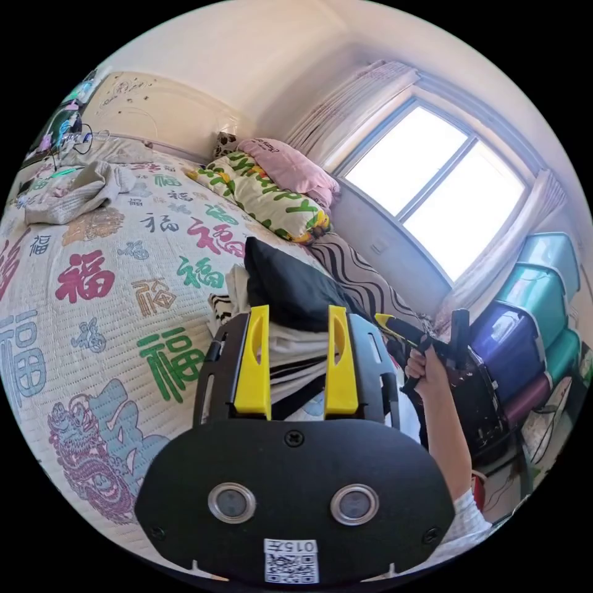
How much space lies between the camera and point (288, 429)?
0.157ft

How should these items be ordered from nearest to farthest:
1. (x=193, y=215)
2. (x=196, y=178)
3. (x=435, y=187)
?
(x=193, y=215), (x=196, y=178), (x=435, y=187)

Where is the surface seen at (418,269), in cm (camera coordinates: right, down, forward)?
(87.9, -24.3, 108.4)

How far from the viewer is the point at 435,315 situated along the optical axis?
1004 millimetres

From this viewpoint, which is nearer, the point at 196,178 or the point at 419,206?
the point at 196,178

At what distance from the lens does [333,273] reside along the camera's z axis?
1.027m

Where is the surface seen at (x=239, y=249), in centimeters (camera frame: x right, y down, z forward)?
(-19.5, -17.2, 53.7)

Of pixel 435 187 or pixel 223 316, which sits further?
pixel 435 187

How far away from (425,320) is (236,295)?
4.034 feet

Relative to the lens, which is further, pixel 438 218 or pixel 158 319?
pixel 438 218

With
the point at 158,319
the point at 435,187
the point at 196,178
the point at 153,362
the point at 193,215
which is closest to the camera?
the point at 153,362

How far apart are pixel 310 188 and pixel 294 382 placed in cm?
112.3

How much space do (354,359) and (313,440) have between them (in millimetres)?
44

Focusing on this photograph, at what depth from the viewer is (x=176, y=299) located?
0.887 feet

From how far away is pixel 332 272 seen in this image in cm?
102.9

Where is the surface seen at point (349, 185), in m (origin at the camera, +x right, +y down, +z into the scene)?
(0.451, -1.035, 1.292)

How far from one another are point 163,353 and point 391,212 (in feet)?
5.646

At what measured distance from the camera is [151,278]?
0.843 feet

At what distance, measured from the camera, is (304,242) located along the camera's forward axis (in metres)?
1.071

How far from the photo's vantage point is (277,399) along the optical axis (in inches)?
9.29

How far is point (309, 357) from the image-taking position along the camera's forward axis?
265 millimetres

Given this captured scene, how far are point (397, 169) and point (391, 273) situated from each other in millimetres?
1048

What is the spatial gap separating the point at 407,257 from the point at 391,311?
1.681ft
